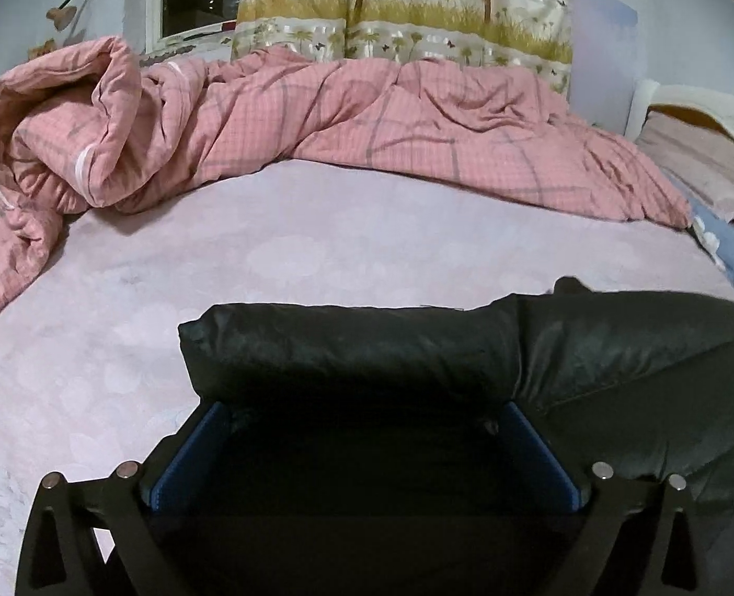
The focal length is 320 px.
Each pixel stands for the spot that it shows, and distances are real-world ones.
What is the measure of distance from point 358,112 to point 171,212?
0.317m

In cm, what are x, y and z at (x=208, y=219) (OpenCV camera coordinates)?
(-16.7, -8.5, 30.4)

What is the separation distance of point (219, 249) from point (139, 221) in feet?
0.512

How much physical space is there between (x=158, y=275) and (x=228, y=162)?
225mm

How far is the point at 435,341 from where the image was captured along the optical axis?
0.358ft

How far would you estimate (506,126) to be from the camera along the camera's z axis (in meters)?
0.458

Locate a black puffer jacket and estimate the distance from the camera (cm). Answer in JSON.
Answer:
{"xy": [599, 358], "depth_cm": 10.8}

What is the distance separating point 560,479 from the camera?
62mm

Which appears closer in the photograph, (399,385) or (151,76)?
(399,385)

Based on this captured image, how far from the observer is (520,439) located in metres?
0.091

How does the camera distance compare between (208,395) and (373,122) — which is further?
(373,122)

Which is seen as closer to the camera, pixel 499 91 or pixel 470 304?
pixel 470 304

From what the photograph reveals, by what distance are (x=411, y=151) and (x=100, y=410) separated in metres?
0.434

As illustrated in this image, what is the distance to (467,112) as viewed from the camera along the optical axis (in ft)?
1.658

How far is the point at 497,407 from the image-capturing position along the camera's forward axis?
0.366ft

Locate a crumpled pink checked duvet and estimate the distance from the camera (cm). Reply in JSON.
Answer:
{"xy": [364, 116], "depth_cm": 42.7}

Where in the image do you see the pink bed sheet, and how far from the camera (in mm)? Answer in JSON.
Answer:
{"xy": [270, 252], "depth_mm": 257}

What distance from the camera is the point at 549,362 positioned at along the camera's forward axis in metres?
0.110

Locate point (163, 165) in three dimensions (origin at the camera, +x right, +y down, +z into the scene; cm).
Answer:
(-24.2, -16.1, 30.4)

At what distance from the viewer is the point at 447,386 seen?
0.108m
